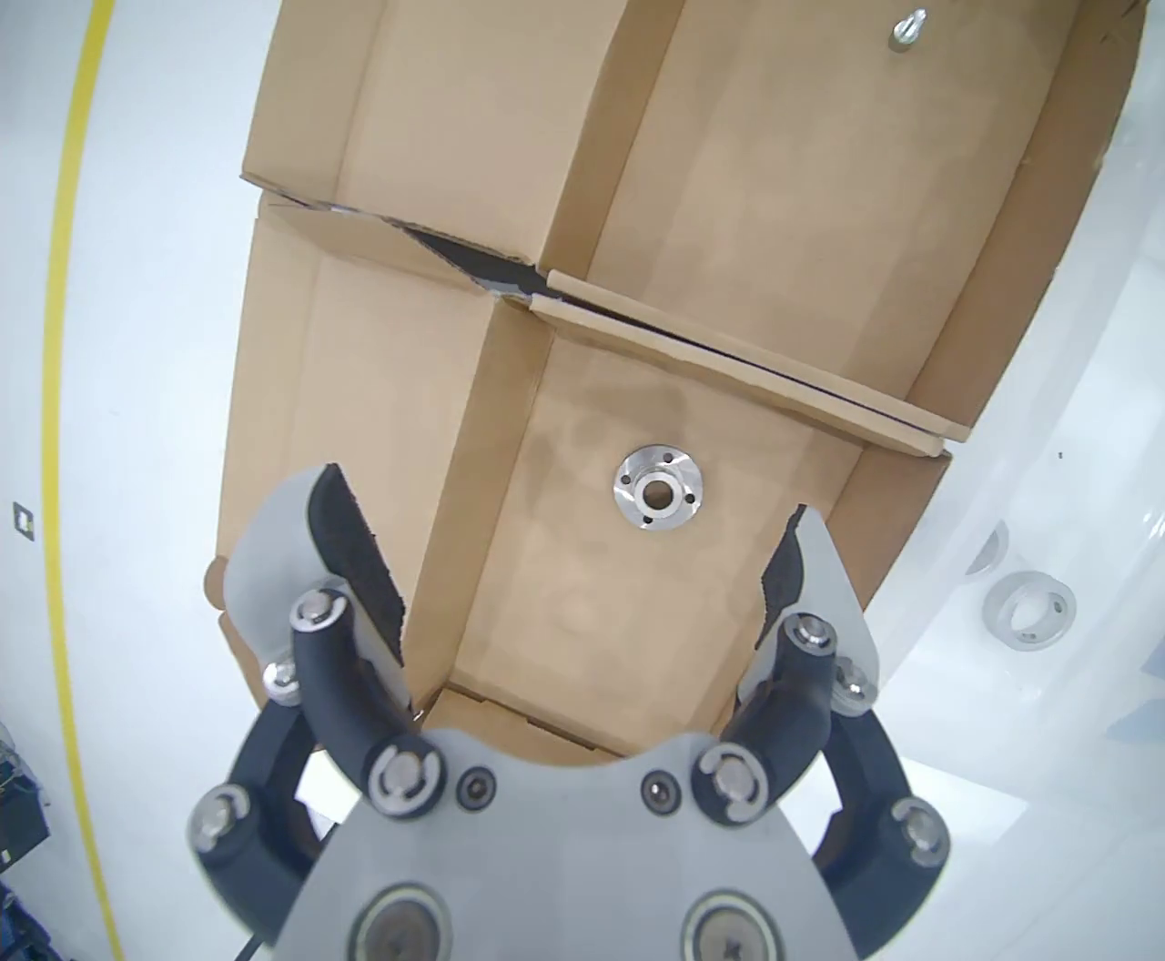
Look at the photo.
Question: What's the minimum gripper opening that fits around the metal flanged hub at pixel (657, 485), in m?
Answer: About 0.057 m, judging by the image.

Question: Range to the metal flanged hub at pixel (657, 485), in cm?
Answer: Depth: 28.3 cm.

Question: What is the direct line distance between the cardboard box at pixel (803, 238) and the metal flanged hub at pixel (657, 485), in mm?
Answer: Estimated: 164 mm.

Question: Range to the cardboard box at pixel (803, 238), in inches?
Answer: It's 9.4 in away.

